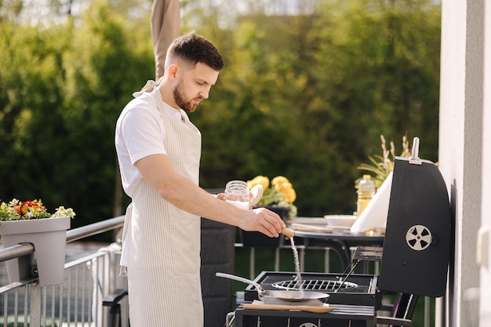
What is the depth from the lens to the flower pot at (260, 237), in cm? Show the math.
Edges: (241, 236), (284, 236)
Physical size across the line of sight ~ 26.8 cm
Size in the image = 284 - 241 = 43 px
Focal length ~ 720 px
Distance = focal length * physical size / size in the image = 720 * 26.8 / 43 = 448.7 cm
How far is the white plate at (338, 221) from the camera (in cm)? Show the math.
Edges: (324, 217), (356, 218)
Physical size across the line of sight ~ 17.7 cm
Size in the image = sqrt((356 - 324)**2 + (218 - 217)**2) = 32 px
Distance = focal length * physical size / size in the image = 720 * 17.7 / 32 = 398.2 cm
